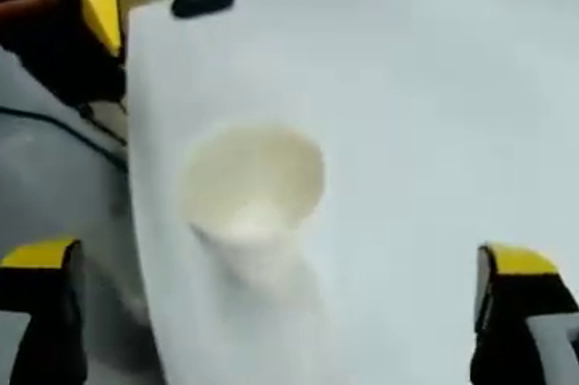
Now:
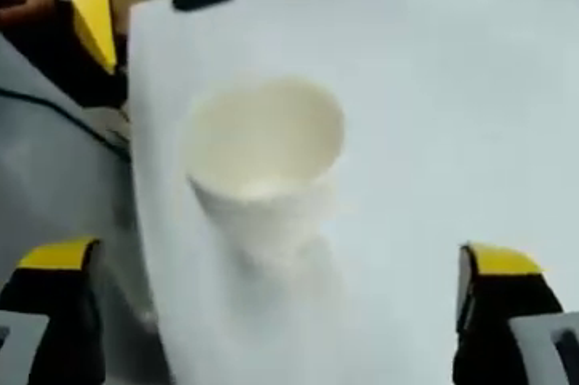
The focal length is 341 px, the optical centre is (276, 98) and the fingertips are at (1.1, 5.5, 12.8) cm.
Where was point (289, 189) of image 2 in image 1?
[277, 230]
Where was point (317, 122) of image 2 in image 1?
[301, 169]
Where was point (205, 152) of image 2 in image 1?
[199, 193]
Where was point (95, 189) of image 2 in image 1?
[93, 191]
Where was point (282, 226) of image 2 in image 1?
[270, 258]
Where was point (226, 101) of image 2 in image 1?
[217, 148]
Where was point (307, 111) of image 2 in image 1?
[292, 158]
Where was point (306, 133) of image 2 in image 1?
[290, 178]
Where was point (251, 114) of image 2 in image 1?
[241, 160]
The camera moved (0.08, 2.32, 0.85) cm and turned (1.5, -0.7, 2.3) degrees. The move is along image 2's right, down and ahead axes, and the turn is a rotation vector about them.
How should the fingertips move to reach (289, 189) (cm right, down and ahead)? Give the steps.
In image 1: (277, 230)
Lens distortion: too large to triangulate
Depth by eye ≈ 12.2 cm
Right of the camera = (x - centre x) × depth / focal length = (289 - 276) × 12.2 / 341 = 0.5 cm
Down from the camera = (y - centre y) × depth / focal length = (189 - 98) × 12.2 / 341 = 3.3 cm
Offset = (right, down, depth) - fingertips = (0.5, 3.3, 12.2) - (1.1, 5.5, 12.8) = (-0.6, -2.2, -0.6) cm
Is that point where the fingertips would close? no
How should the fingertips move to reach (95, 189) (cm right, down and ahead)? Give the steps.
In image 1: (93, 191)
Lens distortion: too large to triangulate
Depth by eye ≈ 23.8 cm
Right of the camera ≈ -14.6 cm
Down from the camera ≈ 7.3 cm
Offset = (right, down, depth) - fingertips = (-14.6, 7.3, 23.8) - (1.1, 5.5, 12.8) = (-15.7, 1.8, 11.0) cm
Is that point where the fingertips would close? no
